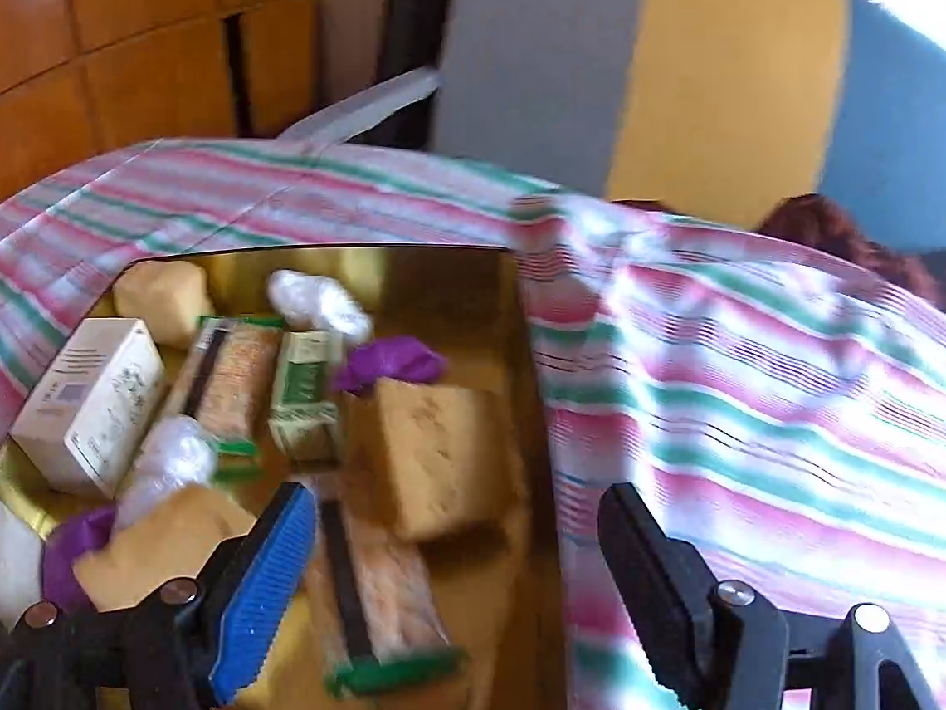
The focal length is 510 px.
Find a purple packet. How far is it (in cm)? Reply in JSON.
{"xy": [394, 357], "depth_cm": 25.5}
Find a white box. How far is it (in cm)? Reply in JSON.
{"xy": [81, 424], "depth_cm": 20.3}
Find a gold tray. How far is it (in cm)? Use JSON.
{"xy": [455, 297], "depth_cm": 33.1}
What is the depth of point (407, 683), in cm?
16.2
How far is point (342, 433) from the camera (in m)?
0.244
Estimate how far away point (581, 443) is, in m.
0.261
